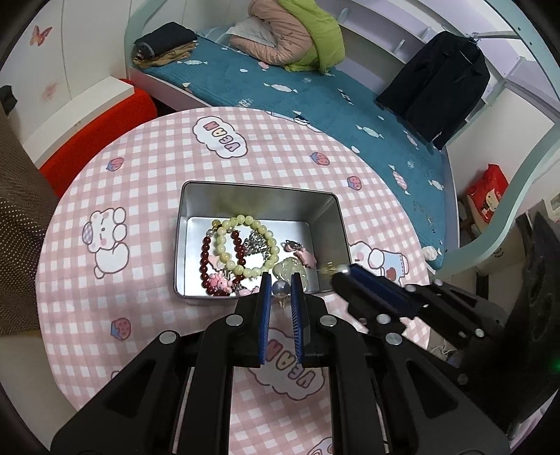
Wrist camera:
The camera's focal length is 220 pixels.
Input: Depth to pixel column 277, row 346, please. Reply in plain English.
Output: The distance from the camera to pixel column 277, row 346 is 19.2 centimeters.
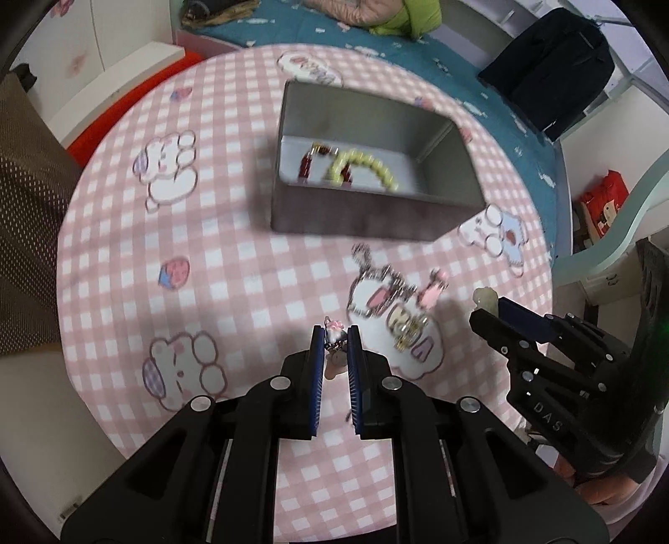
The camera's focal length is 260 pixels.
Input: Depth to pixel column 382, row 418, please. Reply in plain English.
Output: The distance from the camera to pixel column 382, row 418 is 6.7 centimeters.
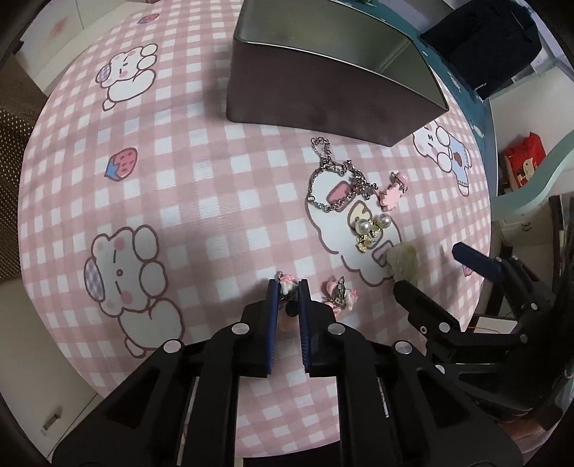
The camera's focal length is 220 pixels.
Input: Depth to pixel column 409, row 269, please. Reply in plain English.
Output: The distance from the camera to pixel column 409, row 269 is 15.3 centimeters.
